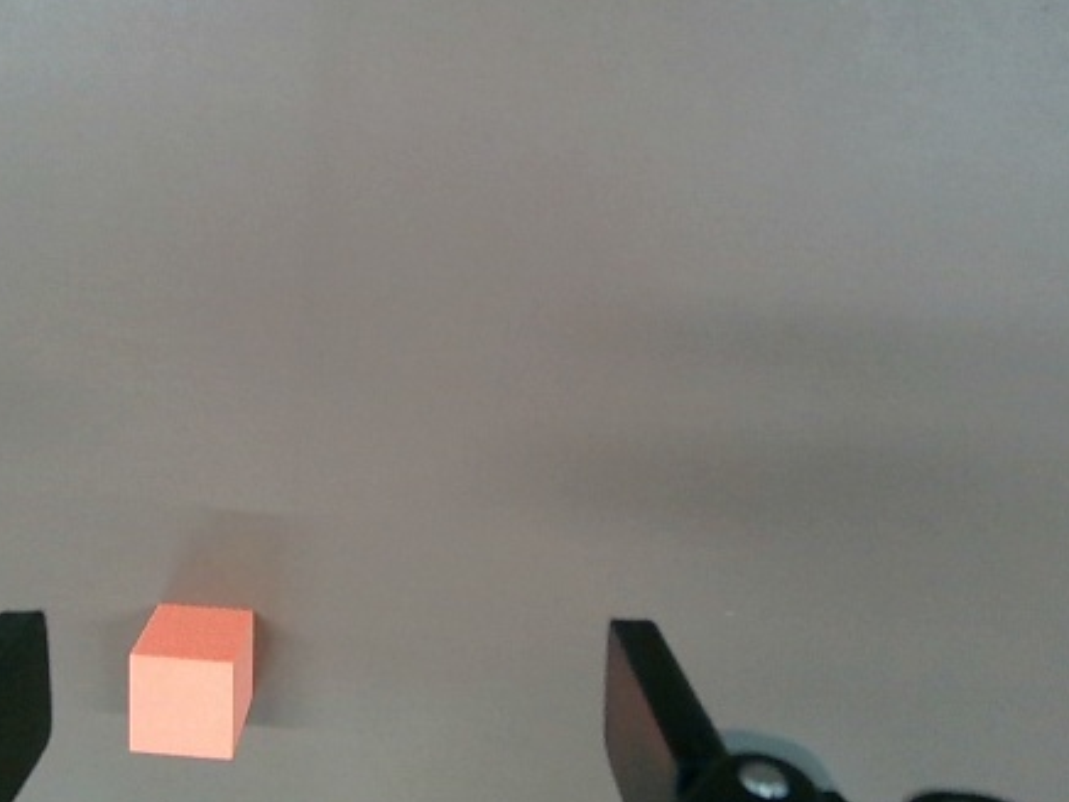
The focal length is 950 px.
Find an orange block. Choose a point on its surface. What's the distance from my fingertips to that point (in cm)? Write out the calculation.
Where the fingertips would meet: at (336, 636), depth: about 16.4 cm
Orange block: at (192, 656), depth: about 54.0 cm
Forward = object depth - fingertip depth = 54.0 - 16.4 = 37.6 cm
Right of the fingertips: about -10.7 cm
Down from the fingertips: about 14.9 cm
Distance = sqrt(forward^2 + right^2 + down^2) = sqrt(37.6^2 + (-10.7)^2 + 14.9^2) = 41.8 cm
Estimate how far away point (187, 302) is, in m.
0.55
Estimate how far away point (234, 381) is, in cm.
55.6
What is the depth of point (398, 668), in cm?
59.1
